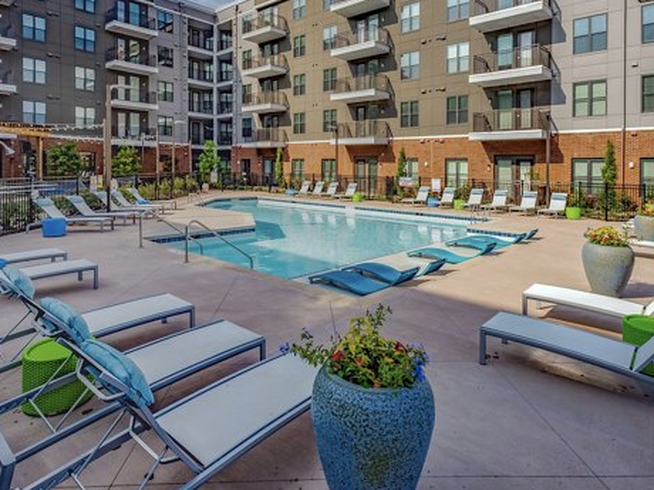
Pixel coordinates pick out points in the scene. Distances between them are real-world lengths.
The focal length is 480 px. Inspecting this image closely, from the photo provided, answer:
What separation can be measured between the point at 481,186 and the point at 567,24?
8641 millimetres

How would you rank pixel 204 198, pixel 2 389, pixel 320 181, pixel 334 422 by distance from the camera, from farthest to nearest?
pixel 320 181
pixel 204 198
pixel 2 389
pixel 334 422

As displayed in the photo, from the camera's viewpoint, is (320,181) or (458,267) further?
(320,181)

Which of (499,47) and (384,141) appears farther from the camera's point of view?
(384,141)

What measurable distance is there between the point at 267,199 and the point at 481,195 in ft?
41.8

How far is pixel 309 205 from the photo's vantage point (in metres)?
26.5

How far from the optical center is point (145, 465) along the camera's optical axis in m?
3.39

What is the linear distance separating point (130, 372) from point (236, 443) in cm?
82

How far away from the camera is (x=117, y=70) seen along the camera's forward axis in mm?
38128

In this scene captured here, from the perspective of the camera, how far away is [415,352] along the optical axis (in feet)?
8.75

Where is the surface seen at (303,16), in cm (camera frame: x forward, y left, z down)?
(3488, 171, -1679)

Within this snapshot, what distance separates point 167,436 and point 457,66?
27.7 meters

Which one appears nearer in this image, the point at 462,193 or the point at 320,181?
the point at 462,193

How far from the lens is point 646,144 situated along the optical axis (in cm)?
2095

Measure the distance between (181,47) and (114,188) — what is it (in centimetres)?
2980

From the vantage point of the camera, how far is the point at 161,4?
4258 centimetres

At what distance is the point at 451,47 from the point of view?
26.9 metres

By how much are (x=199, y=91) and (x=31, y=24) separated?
15.7 metres

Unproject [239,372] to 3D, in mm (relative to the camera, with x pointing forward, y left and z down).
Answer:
(4024, 726, 1061)

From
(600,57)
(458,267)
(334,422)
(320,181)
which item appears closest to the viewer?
(334,422)

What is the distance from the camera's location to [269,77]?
37973 mm

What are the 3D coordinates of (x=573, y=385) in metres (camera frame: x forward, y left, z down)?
(4.70, -2.40, 1.37)

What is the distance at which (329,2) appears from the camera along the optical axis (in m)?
33.2
